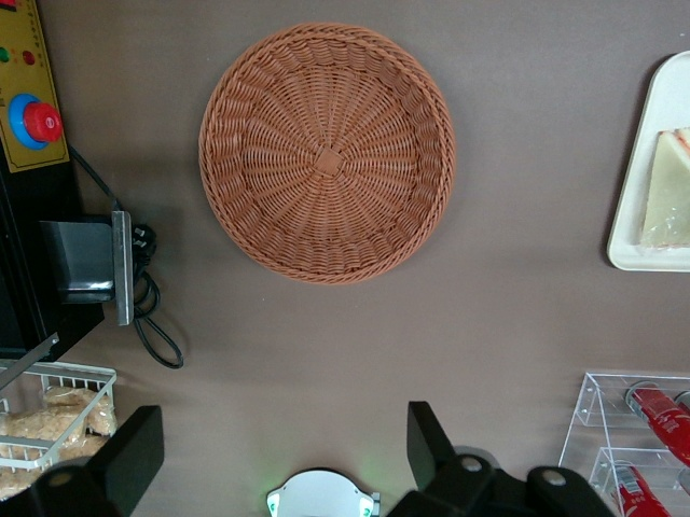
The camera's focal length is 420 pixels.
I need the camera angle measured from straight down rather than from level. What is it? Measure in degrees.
21
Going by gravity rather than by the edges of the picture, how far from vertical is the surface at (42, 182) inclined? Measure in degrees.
3
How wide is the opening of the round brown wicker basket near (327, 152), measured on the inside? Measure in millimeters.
275
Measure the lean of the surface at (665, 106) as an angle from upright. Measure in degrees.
90
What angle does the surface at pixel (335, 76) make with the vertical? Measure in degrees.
83
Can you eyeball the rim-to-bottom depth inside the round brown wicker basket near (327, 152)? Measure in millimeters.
45
